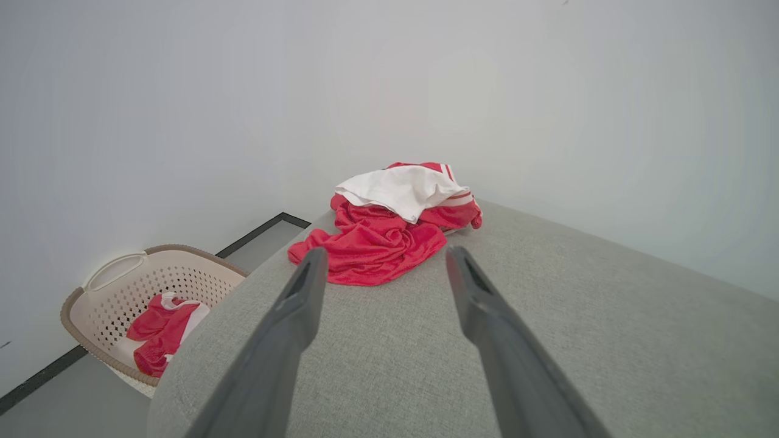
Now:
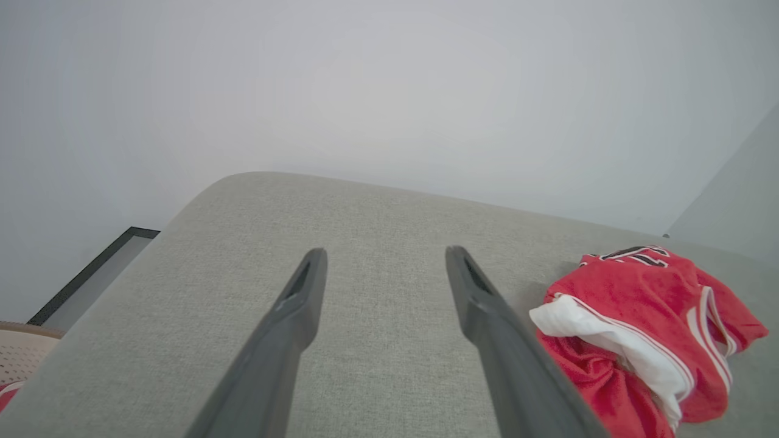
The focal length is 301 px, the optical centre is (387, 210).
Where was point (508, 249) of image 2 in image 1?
[632, 273]
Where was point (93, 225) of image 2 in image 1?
[260, 202]
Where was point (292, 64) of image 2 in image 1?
[443, 96]
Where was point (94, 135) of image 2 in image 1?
[280, 135]
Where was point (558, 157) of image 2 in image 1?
[693, 209]
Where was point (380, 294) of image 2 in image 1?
[510, 278]
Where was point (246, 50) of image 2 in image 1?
[410, 83]
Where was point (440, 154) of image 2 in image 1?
[562, 188]
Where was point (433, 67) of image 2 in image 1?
[569, 108]
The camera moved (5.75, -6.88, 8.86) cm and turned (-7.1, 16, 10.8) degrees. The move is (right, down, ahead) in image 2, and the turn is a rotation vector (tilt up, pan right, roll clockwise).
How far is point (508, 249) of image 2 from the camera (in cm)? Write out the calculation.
Match in image 1: (632, 273)
Lens distortion: too large to triangulate
Depth ≈ 37.8 cm
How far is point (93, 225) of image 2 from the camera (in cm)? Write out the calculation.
Match in image 1: (260, 202)
Lens distortion: too large to triangulate
Depth ≈ 66.4 cm
